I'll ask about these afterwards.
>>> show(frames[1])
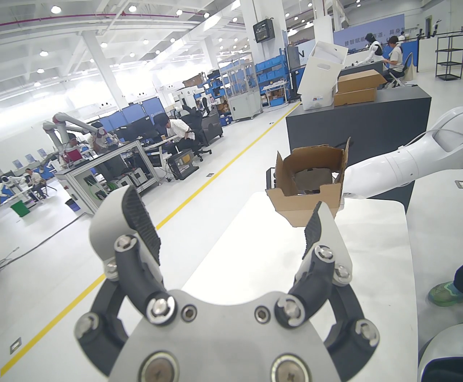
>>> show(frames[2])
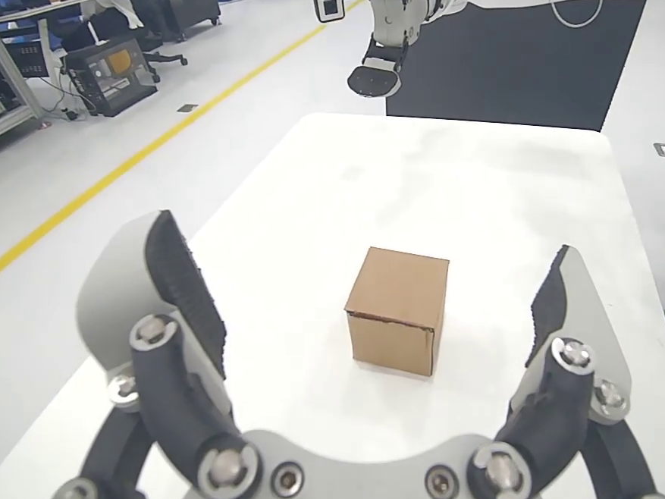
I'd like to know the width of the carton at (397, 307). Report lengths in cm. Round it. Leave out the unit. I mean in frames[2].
8
